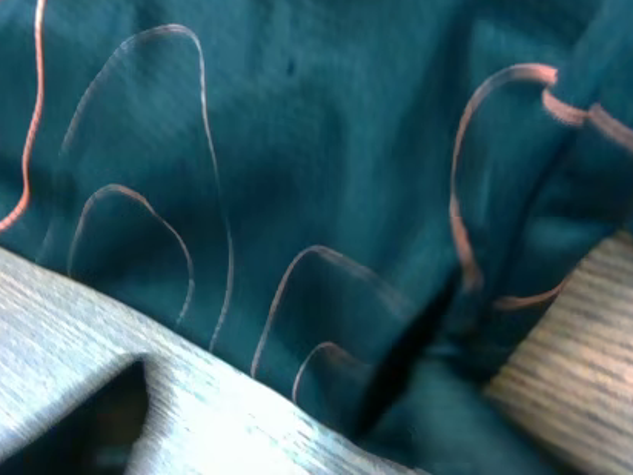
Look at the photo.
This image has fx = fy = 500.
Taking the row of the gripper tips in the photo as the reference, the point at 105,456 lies below it.
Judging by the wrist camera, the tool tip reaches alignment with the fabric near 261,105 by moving up.
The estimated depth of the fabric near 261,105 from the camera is 11.5 centimeters.
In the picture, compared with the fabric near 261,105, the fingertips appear lower.
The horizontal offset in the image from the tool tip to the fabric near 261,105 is 0.6 centimeters to the left.
